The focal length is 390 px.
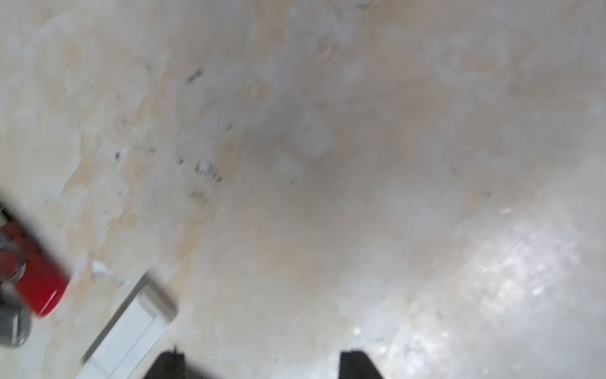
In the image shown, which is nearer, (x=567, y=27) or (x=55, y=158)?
(x=567, y=27)

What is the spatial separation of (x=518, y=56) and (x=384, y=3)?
1.71 inches

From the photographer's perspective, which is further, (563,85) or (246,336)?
(246,336)

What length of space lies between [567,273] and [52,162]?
195mm

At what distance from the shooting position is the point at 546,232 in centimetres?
13.7

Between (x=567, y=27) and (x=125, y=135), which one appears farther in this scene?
(x=125, y=135)

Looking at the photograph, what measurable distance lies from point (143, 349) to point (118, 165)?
0.071 m

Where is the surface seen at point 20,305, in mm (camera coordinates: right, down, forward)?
(-132, 51, 167)

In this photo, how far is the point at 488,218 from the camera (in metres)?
0.138

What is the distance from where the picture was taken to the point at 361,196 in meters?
0.142

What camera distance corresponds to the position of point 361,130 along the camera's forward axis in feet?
0.453

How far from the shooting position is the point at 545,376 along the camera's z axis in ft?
0.473

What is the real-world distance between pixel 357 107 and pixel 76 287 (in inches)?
5.55

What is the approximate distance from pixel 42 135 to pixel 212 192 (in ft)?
0.273

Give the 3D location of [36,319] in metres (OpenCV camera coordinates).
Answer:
(-0.126, 0.058, 0.171)

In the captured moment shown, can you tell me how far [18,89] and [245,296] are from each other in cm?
13.2

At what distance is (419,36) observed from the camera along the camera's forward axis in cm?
13.1

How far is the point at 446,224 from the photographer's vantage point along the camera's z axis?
140 mm

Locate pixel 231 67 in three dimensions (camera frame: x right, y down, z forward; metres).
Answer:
(-0.027, -0.043, 0.140)

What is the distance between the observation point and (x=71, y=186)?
6.18 inches

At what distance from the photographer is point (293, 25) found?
0.135 metres
